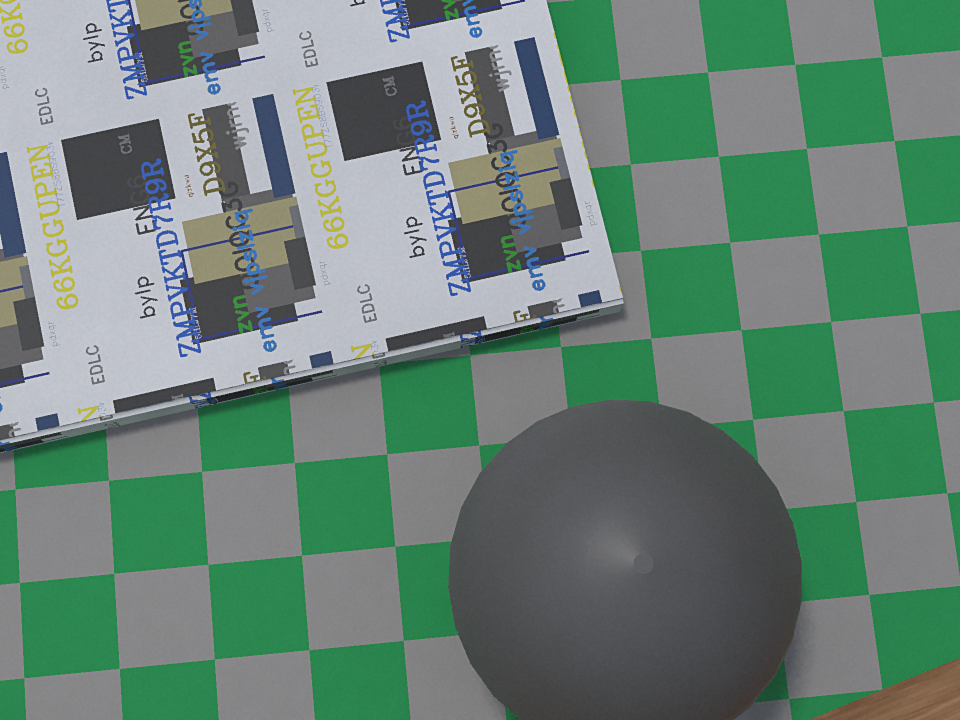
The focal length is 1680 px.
**Question:** Find the depth of the ball at x=625, y=569. Measure in millimetres. Leave out the unit.
**Answer:** 286

**Question:** From where this photo was taken, how far away is pixel x=843, y=348? Measure in millimetres. Leave out the unit.
**Answer:** 362

**Question:** What is the distance between pixel x=455, y=322 and the ball at x=625, y=569, measured point to point? Measure in millimetres. Leave out the unit.
**Answer:** 85

**Question:** depth from camera for pixel x=95, y=194
Measure in millimetres. Leave out the unit.
**Answer:** 356

**Question:** How far does the camera sit from pixel x=262, y=653? Measure in millimetres. Leave out the unit.
**Answer:** 348

**Question:** In terms of distance to the camera, which is greater: pixel x=461, y=147 or pixel x=589, y=712?
**Answer:** pixel x=461, y=147

